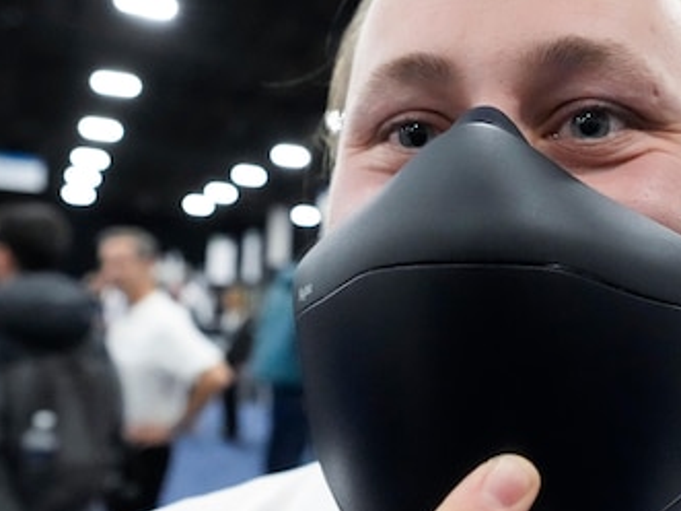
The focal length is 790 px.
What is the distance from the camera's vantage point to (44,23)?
18.6ft

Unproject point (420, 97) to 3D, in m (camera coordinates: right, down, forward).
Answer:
(0.08, -0.14, 0.73)

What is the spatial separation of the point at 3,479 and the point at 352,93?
5.93ft

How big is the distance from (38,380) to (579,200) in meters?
2.01

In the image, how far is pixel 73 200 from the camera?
79.1 inches

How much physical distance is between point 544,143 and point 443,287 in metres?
0.26

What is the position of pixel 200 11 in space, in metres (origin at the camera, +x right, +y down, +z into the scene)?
(-0.94, -1.73, 6.01)

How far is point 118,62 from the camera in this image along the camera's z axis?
2.20 metres

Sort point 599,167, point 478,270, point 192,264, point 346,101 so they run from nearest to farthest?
point 478,270 → point 599,167 → point 346,101 → point 192,264

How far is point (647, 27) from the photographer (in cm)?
72

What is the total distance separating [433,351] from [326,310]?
10 cm

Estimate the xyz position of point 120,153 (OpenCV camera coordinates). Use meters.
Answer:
(-0.51, -0.24, 2.04)

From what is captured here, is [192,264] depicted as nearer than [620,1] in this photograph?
No

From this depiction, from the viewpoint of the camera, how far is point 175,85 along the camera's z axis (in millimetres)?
2527

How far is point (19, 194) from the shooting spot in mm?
2496

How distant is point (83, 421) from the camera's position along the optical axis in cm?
232

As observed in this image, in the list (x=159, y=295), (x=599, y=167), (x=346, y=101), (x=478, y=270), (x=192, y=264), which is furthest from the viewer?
(x=159, y=295)

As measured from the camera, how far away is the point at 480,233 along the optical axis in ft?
1.67

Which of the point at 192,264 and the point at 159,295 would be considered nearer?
the point at 192,264

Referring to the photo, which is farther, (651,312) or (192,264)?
(192,264)

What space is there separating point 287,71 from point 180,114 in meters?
0.37

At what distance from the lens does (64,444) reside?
227 centimetres

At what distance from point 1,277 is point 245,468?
4.14 metres
